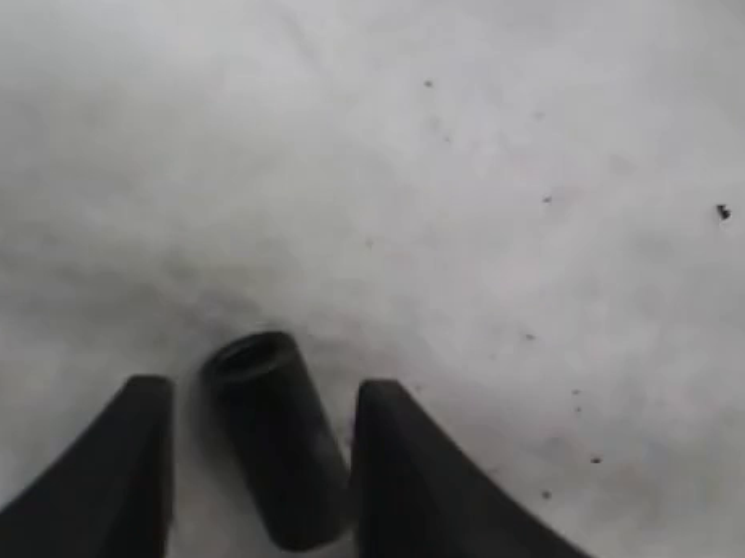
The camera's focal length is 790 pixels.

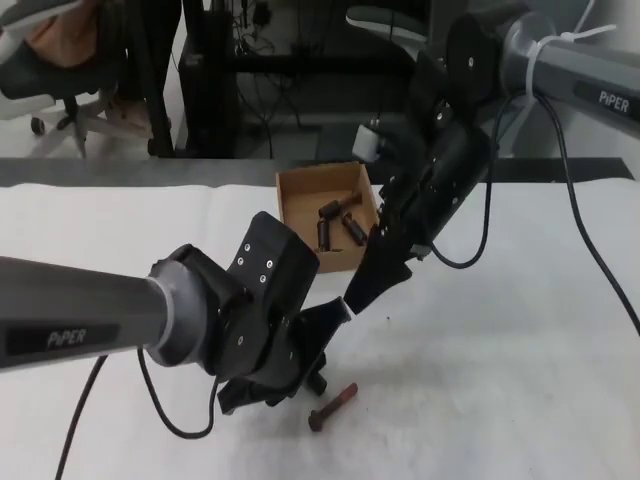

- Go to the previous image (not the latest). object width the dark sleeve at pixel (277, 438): 17 mm.
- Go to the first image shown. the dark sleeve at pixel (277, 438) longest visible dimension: 37 mm.
